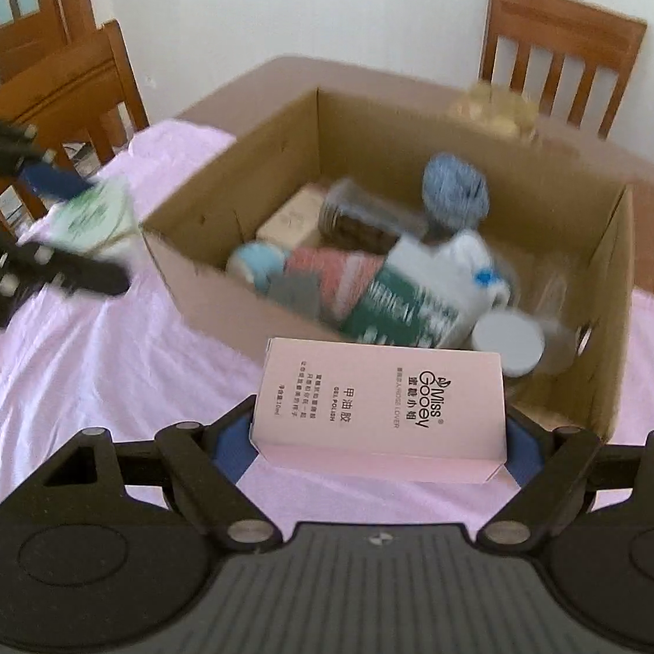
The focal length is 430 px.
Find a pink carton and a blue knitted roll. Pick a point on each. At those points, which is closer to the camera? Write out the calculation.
Pink carton: pixel (409, 414), depth ≈ 11.3 cm
Blue knitted roll: pixel (454, 193), depth ≈ 29.7 cm
Comparison: 11.3 < 29.7
Answer: pink carton
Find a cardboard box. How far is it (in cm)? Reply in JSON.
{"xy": [552, 206], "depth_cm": 30.1}
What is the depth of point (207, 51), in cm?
127.8
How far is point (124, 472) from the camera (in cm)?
7.7
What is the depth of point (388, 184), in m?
0.36
